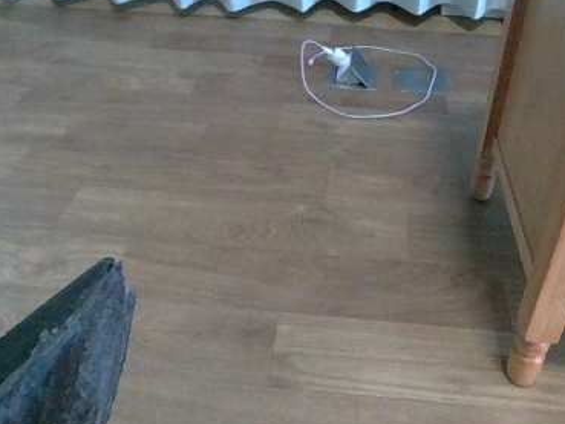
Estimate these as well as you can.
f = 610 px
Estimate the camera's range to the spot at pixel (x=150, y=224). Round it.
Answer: 96 cm
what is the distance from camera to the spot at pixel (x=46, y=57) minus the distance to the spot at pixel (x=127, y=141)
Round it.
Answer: 28 cm
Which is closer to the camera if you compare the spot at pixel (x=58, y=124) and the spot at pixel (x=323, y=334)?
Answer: The spot at pixel (x=323, y=334)
